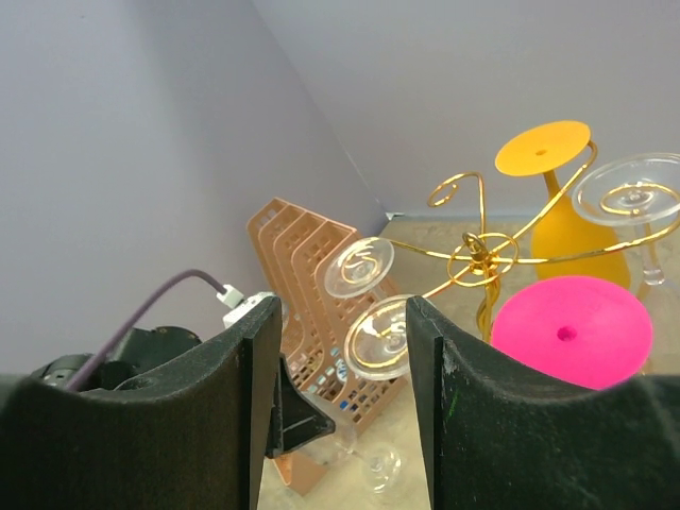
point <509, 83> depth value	65.2 centimetres
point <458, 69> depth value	68.4 centimetres
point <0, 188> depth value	63.8 centimetres
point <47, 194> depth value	67.3 centimetres
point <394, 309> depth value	29.7 centimetres
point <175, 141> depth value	77.7 centimetres
